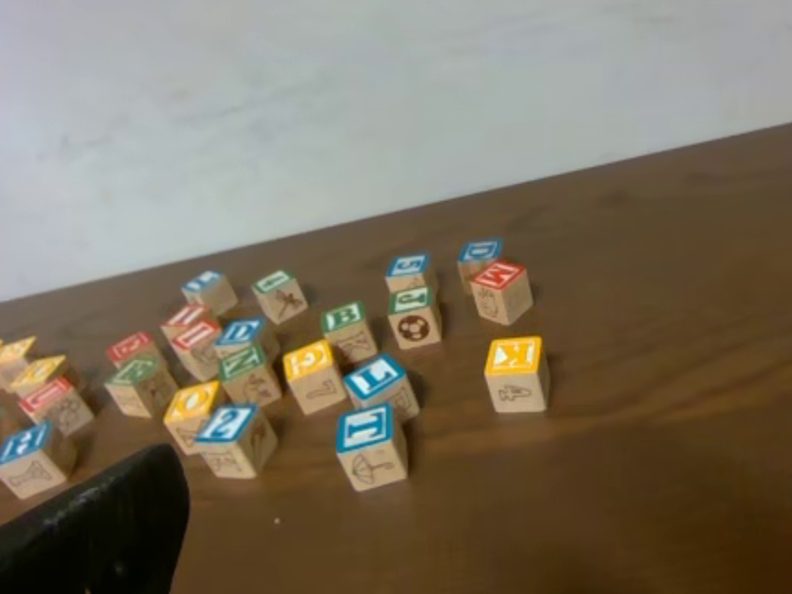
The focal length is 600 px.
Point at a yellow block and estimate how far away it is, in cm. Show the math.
Pixel: (514, 364)
Edge pixels: (516, 338), (516, 413)
Span in pixels = 413 - 338 = 75 px
Actual span: about 4.2 cm
Distance = focal length * actual span / span in pixels = 600 * 4.2 / 75 = 33.6 cm
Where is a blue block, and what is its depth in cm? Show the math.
Pixel: (366, 439)
Edge pixels: (361, 411), (380, 485)
Span in pixels = sqrt((380 - 361)^2 + (485 - 411)^2) = 76 px
Actual span: about 3.9 cm
Distance = focal length * actual span / span in pixels = 600 * 3.9 / 76 = 30.8 cm
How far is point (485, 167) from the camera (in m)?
0.612
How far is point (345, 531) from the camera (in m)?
0.300
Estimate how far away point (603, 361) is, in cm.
36.2
